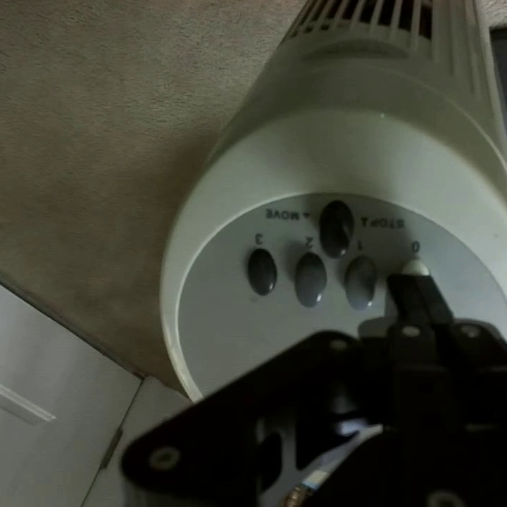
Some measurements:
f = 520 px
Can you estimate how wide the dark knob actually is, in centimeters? about 1.1 cm
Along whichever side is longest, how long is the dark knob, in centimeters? about 1.8 cm
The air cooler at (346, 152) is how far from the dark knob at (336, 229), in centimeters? about 2.4 cm
